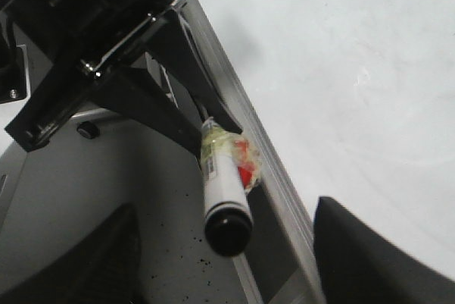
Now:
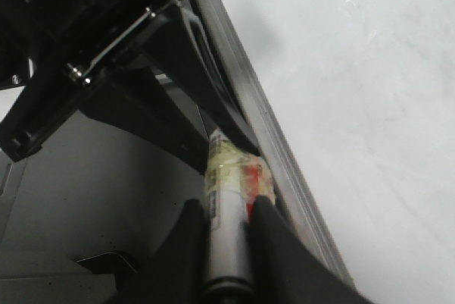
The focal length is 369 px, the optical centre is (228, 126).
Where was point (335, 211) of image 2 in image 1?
[311, 194]
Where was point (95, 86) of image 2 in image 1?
[102, 81]
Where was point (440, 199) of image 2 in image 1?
[399, 174]
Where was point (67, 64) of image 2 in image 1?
[81, 60]
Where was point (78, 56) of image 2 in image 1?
[90, 53]
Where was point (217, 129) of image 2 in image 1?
[208, 118]
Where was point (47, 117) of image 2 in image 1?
[58, 110]
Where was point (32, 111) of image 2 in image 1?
[46, 105]
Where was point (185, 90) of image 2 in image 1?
[180, 82]
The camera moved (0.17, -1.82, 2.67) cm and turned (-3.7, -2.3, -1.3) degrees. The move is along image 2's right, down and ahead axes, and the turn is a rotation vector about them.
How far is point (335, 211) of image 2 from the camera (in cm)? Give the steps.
In image 1: (311, 194)
Lens distortion: small
Corrected for the turn = (311, 194) rotated by (3.7, 2.3, 1.3) degrees = (325, 172)
Shift in y = 172 - 211 = -39 px
Pixels from centre = 172 - 126 = 46 px
Depth = (focal length · move down - pixels from centre · move ahead) / shift = (369 · (-1.82) - 46 · 2.67) / (-39) = (-671.58 - 122.82) / (-39) = -794.4 / (-39) = 20.4 cm
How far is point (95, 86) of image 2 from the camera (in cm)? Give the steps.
In image 1: (102, 81)
Lens distortion: small
Corrected for the turn = (102, 81) rotated by (3.7, 2.3, 1.3) degrees = (118, 55)
Shift in y = 55 - 86 = -31 px
Pixels from centre = 55 - 126 = -71 px
Depth = (focal length · move down - pixels from centre · move ahead) / shift = (369 · (-1.82) - (-71) · 2.67) / (-31) = (-671.58 - (-189.57)) / (-31) = -482.01 / (-31) = 15.5 cm
